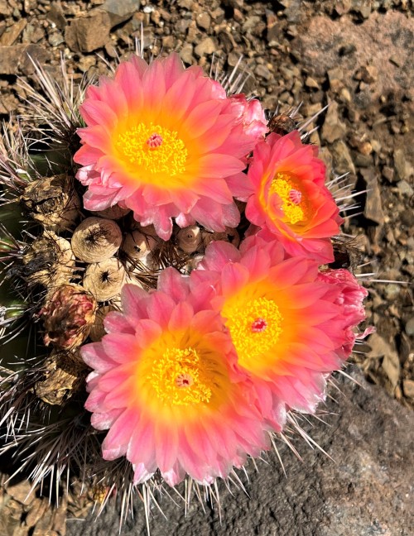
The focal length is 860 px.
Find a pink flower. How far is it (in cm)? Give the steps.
Pixel: (171, 387)
Endpoints: (127, 284), (209, 481)
Apparent span = √((209 - 127)² + (481 - 284)²) = 213 px
True span ≈ 7.3 cm
Distance = focal length × true span / apparent span = 860 × 7.3 / 213 = 29.5 cm
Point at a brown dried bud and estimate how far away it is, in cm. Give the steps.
Pixel: (68, 316)
Endpoints: (58, 347), (78, 284)
Apparent span = √((78 - 58)² + (347 - 284)²) = 66 px
True span ≈ 2.3 cm
Distance = focal length × true span / apparent span = 860 × 2.3 / 66 = 30.0 cm
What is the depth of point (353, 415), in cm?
44.4
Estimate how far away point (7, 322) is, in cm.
32.8
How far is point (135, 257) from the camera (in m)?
0.316
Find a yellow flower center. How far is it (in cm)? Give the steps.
Pixel: (252, 327)
Endpoints: (247, 291), (254, 368)
Apparent span = √((254 - 247)² + (368 - 291)²) = 77 px
True span ≈ 2.8 cm
Distance = focal length × true span / apparent span = 860 × 2.8 / 77 = 31.3 cm
